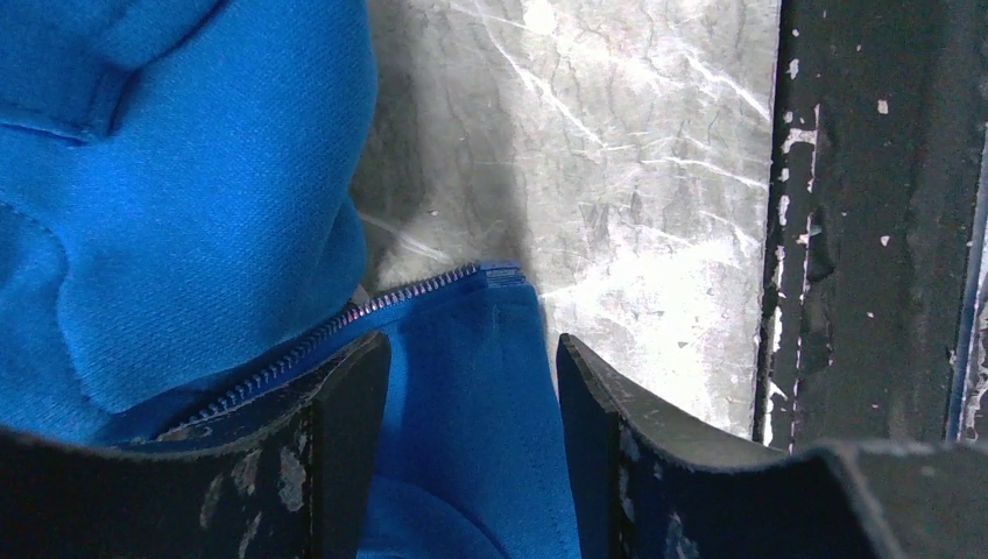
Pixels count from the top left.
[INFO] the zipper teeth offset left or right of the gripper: Left: 3 cm.
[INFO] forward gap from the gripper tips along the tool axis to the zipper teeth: 2 cm.
